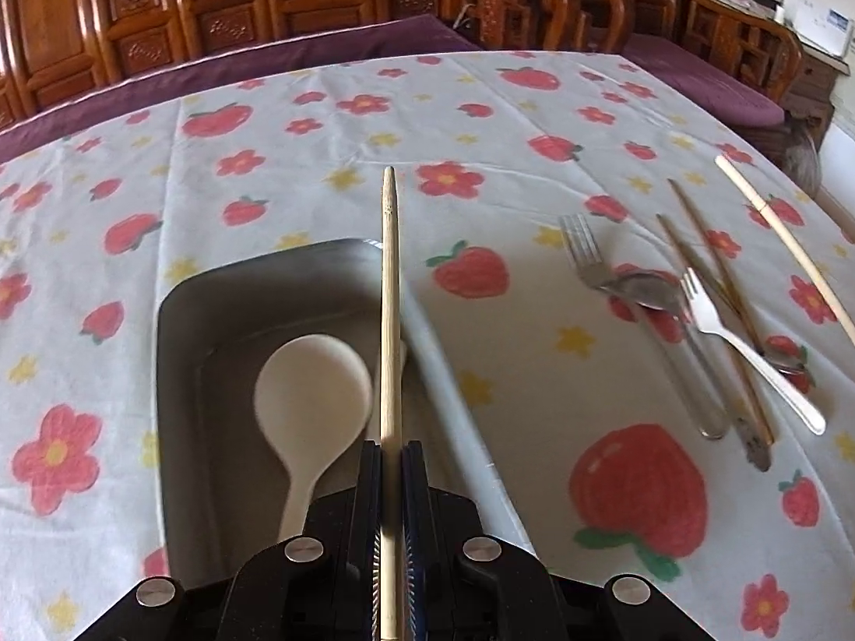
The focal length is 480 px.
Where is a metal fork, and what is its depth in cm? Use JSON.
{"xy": [701, 304], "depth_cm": 26.2}
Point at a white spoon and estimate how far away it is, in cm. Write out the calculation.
Position in the image: (312, 392)
Edge pixels: (268, 442), (365, 425)
Size in pixels = sqrt((365 - 268)^2 + (442 - 425)^2) = 98 px
True size ≈ 4.6 cm
Depth = focal length * true size / size in pixels = 480 * 4.6 / 98 = 22.5 cm
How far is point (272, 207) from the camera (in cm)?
35.1
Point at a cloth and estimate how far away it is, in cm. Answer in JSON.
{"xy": [5, 512], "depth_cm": 19.5}
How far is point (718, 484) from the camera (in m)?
0.204
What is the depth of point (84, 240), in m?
0.341
